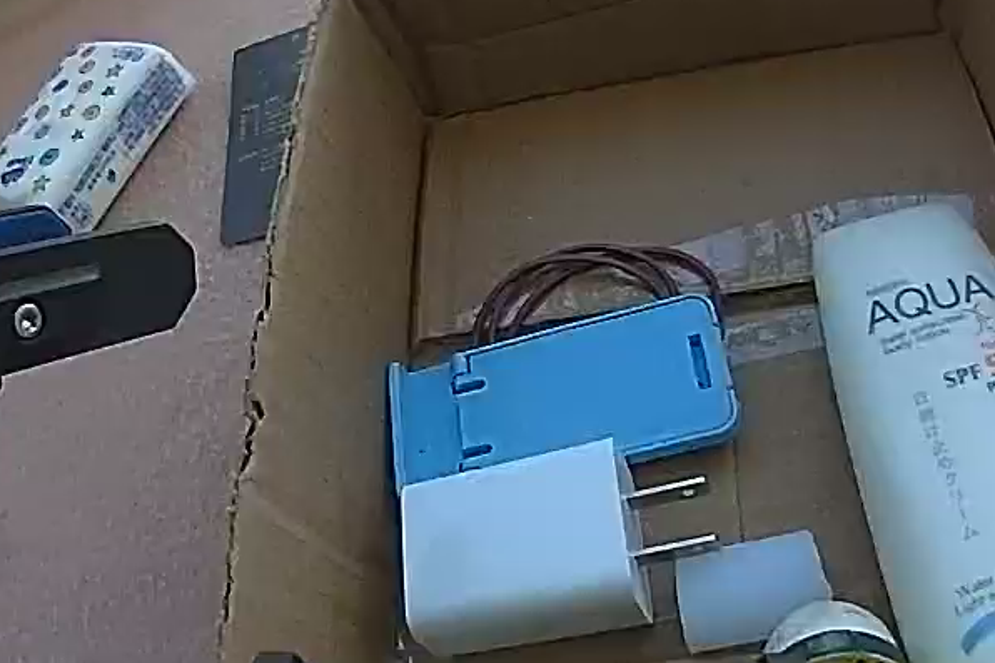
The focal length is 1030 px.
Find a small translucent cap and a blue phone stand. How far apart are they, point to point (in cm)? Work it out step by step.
Small translucent cap: pixel (747, 592), depth ≈ 19.7 cm
Blue phone stand: pixel (563, 399), depth ≈ 23.3 cm
Difference in the image plane ≈ 5.2 cm
Depth difference = 23.3 - 19.7 = 3.6 cm
Total distance = √(difference in the image plane² + depth difference²) = √(5.2² + 3.6²) = 6.3 cm
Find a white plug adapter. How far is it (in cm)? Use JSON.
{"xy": [530, 550], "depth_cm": 20.1}
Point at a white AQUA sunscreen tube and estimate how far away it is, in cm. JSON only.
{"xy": [980, 491], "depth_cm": 17.3}
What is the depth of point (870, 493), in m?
0.192
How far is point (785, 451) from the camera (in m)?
0.221
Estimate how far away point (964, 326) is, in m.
0.193
